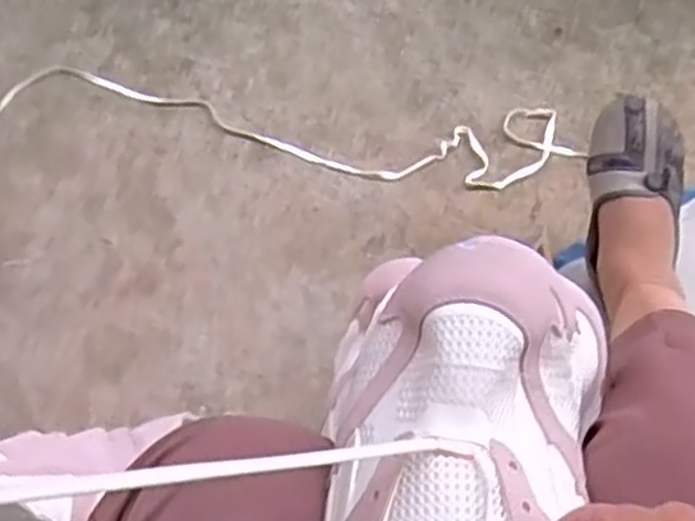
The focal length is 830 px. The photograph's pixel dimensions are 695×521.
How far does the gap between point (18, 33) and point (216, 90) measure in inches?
11.43

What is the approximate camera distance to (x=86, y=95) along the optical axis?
102.4 centimetres

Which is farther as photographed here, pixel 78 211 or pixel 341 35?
pixel 341 35

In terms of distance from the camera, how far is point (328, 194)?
0.92m

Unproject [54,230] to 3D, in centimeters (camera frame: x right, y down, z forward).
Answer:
(-32.7, -3.3, 92.9)

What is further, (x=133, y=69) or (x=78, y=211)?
(x=133, y=69)

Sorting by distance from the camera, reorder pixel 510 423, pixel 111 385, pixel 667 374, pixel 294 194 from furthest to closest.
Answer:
pixel 294 194 > pixel 111 385 > pixel 667 374 > pixel 510 423

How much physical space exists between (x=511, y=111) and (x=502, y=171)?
8.5cm

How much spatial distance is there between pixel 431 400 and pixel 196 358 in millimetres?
523

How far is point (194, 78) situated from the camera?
3.369 feet

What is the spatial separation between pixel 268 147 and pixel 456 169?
0.22 m

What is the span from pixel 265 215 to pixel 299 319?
133 mm

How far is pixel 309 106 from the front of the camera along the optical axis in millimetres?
987

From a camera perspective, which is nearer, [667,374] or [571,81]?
[667,374]

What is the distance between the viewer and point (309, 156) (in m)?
0.94

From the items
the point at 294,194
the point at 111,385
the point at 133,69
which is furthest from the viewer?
the point at 133,69

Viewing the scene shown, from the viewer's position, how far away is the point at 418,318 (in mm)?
369

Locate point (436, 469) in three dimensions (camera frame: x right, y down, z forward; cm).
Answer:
(3.6, 8.4, 33.5)

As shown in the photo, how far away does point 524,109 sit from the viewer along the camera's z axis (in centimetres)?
95.2

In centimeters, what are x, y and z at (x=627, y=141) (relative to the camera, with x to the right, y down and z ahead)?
(24.7, -10.5, 73.1)

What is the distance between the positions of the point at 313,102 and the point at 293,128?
44mm

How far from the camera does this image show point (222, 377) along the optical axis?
829mm

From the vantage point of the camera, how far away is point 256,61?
103.6 centimetres
